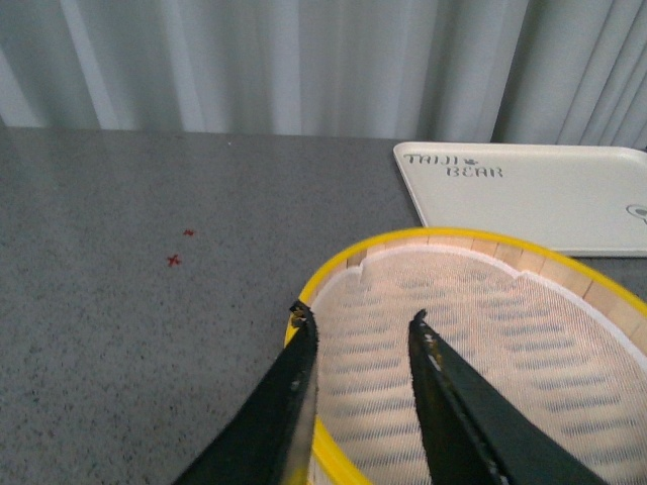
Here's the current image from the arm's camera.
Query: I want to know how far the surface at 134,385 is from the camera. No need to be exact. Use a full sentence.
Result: From the viewpoint of this photo, the surface at 134,385 is 10 in away.
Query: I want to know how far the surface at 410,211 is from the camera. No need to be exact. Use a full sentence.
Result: From the viewpoint of this photo, the surface at 410,211 is 18 in away.
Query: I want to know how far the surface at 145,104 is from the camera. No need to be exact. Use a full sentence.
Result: From the viewpoint of this photo, the surface at 145,104 is 25 in away.
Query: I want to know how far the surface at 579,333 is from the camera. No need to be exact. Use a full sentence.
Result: From the viewpoint of this photo, the surface at 579,333 is 11 in away.
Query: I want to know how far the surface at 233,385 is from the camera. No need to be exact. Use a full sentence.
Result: From the viewpoint of this photo, the surface at 233,385 is 10 in away.
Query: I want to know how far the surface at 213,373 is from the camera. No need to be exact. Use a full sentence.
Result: From the viewpoint of this photo, the surface at 213,373 is 11 in away.
